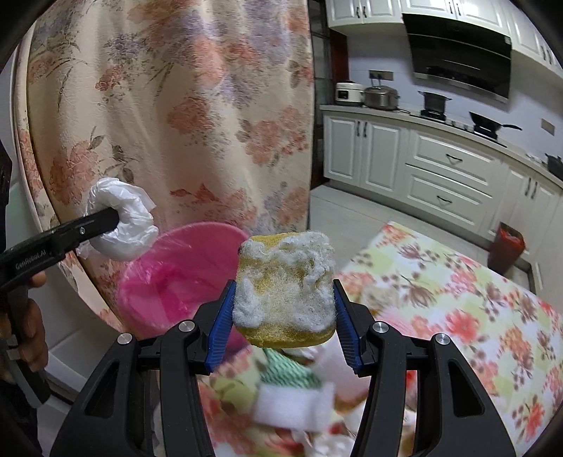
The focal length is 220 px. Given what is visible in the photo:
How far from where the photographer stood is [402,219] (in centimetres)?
154.7

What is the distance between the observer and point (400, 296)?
31.5 cm

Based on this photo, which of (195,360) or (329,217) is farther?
(329,217)

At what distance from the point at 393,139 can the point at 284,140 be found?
1.265 m

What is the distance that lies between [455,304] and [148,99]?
64.0 cm

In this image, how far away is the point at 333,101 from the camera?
1.776 meters

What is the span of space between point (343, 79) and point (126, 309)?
2423 millimetres

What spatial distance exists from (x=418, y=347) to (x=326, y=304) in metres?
0.049

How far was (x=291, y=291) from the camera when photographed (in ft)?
0.351

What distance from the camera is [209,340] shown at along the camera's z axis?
0.073 meters

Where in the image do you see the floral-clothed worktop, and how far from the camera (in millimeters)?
(457,281), 313 millimeters

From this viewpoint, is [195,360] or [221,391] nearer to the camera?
[195,360]

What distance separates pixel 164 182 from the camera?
0.358 meters

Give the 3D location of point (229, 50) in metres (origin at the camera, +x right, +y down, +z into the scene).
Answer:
(-0.105, -0.362, 0.310)

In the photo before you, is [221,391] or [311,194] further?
[311,194]

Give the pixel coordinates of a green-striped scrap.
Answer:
[292,374]

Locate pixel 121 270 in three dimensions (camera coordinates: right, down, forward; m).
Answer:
(-0.290, 0.069, 0.308)

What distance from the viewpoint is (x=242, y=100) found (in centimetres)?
38.8

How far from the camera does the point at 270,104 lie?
43.6 centimetres

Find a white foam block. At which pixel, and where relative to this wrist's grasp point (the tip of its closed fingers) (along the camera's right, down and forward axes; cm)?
[292, 404], offset (0.9, 14.8, 4.9)
